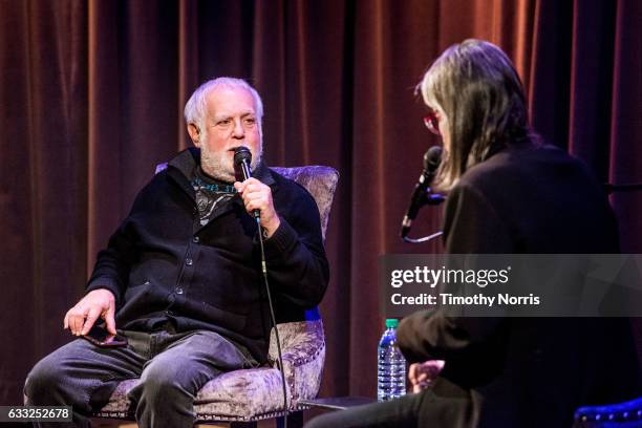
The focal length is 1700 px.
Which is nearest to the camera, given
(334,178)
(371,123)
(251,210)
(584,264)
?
(584,264)

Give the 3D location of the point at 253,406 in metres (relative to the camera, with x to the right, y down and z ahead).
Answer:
(-0.20, 0.57, 5.05)

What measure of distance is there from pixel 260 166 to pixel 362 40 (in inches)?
60.5

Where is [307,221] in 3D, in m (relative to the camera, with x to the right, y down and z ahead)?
(-0.05, 0.03, 5.85)

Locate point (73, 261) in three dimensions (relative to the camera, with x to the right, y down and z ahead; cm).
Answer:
(-114, 22, 783)

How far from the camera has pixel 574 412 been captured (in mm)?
3370

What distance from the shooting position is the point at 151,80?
308 inches

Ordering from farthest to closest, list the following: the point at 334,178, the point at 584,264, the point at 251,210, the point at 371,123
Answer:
the point at 371,123 > the point at 334,178 > the point at 251,210 > the point at 584,264

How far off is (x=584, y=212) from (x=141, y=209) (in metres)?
3.00

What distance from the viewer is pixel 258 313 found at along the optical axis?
5.71 meters

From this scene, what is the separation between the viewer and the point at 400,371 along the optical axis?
7.08 m

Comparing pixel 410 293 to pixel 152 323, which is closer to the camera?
pixel 152 323

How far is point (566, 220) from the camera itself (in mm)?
3343

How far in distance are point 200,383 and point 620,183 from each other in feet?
5.59

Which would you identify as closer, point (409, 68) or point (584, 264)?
point (584, 264)

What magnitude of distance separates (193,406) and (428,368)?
1407 mm

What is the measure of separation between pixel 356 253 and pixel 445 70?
3.84 meters

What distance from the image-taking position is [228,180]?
6124 millimetres

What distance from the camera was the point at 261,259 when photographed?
222 inches

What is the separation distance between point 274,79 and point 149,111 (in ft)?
2.00

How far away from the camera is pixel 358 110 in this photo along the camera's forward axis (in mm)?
7484

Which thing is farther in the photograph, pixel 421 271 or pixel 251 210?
pixel 421 271

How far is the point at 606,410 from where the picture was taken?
339 cm
